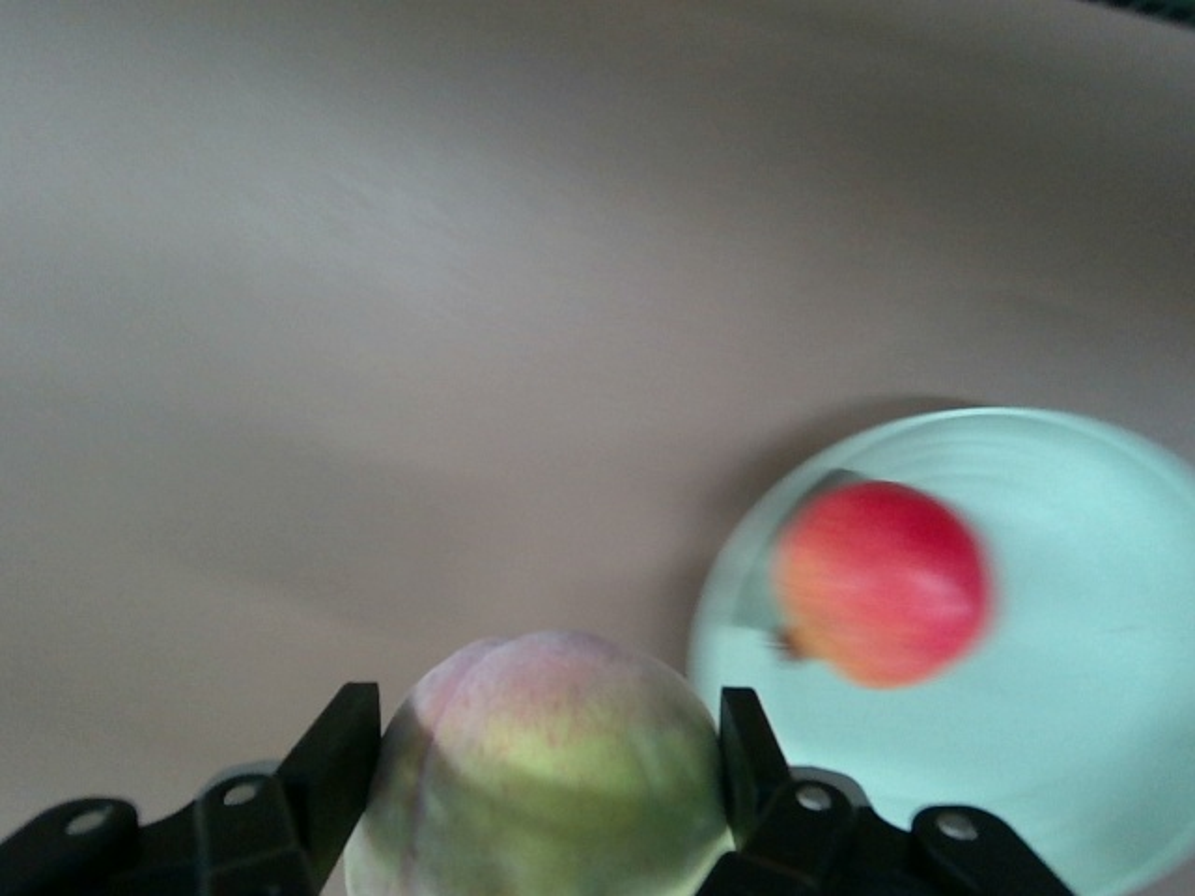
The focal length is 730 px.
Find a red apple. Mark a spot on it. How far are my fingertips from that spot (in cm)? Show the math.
Where the fingertips would meet: at (554, 713), depth ≈ 16.4 cm
Red apple: at (882, 583), depth ≈ 25.9 cm
Ahead = object depth - fingertip depth = 25.9 - 16.4 = 9.5 cm
Right of the fingertips ≈ 11.1 cm
Down from the fingertips ≈ -1.2 cm
Straight-line distance = √(ahead² + right² + down²) = √(9.5² + 11.1² + (-1.2)²) = 14.7 cm
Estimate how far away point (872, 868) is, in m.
0.10
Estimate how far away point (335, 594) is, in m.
0.35
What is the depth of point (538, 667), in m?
0.14
